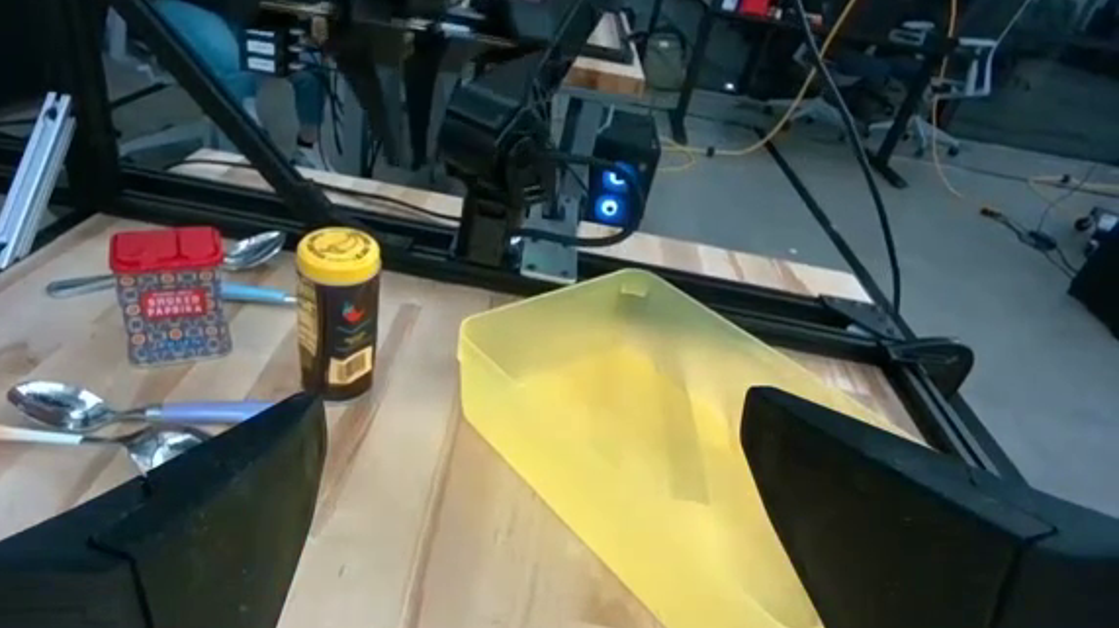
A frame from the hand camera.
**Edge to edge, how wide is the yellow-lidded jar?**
About 49 mm

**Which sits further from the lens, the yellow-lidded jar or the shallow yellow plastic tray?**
The shallow yellow plastic tray

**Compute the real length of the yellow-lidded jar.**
About 112 mm

